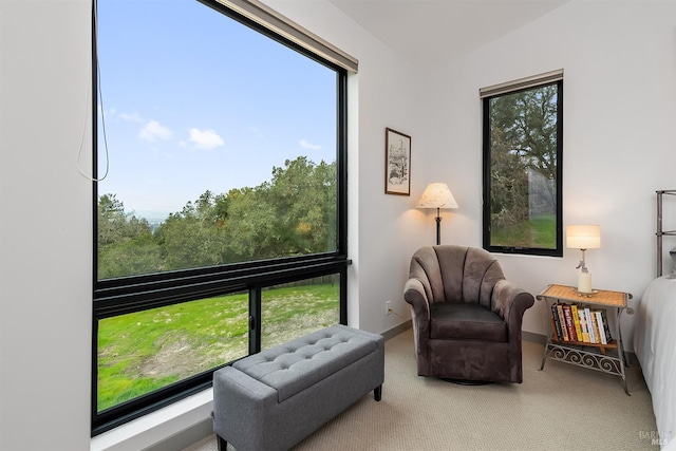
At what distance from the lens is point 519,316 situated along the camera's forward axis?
2150 mm

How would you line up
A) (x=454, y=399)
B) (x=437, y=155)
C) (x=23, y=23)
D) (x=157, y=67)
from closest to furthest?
(x=23, y=23) → (x=157, y=67) → (x=454, y=399) → (x=437, y=155)

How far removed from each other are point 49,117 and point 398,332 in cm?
298

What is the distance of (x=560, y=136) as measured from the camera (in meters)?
2.92

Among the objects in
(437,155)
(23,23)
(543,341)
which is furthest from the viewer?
(437,155)

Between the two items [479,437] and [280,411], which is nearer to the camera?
[280,411]

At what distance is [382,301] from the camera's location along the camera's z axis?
3.06m

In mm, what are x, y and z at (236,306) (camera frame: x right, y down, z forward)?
(-627, 500, 2045)

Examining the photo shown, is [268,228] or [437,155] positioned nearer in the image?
[268,228]

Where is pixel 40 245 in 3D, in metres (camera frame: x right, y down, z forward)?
(-1.09, 0.07, 1.22)

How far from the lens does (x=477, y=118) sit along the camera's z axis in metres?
3.33

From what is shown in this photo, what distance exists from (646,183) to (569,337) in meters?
1.30

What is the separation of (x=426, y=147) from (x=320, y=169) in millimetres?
1539

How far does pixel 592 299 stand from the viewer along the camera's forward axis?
234 centimetres

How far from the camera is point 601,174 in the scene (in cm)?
270

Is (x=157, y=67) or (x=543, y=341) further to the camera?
(x=543, y=341)

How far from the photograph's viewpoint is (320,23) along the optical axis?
2.41 meters

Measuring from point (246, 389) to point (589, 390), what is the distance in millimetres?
2210

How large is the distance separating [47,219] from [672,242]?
3684 millimetres

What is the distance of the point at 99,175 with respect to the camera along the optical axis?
4.93 ft

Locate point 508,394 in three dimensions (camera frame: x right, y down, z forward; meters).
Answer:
(1.10, 1.09, 2.14)

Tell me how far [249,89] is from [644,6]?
3.00 metres

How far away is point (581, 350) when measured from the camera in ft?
8.27
